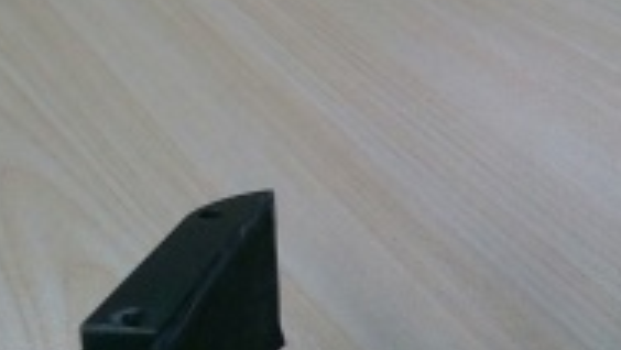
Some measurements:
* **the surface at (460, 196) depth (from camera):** 0.160 m.
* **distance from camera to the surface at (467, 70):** 0.183 m.
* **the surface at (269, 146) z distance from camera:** 0.185 m.
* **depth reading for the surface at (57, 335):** 0.167 m.
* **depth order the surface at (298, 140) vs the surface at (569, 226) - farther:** The surface at (298, 140).
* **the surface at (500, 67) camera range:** 0.181 m.
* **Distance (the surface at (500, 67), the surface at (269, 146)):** 0.062 m.
